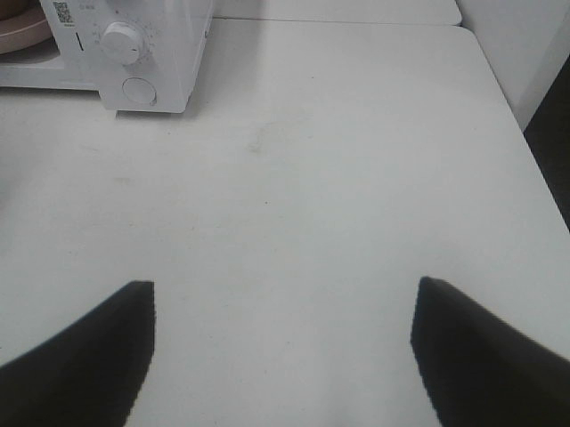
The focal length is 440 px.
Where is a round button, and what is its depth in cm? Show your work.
Position in the image: (121, 40)
Endpoints: (112, 60), (133, 28)
Size in the image = √((133 − 112)² + (60 − 28)²) = 38 px
Actual size ≈ 3.8 cm
Distance = focal length × actual size ÷ size in the image = 440 × 3.8 ÷ 38 = 44.0 cm
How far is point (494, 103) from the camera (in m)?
0.57
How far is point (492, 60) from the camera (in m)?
0.62
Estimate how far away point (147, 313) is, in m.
0.11
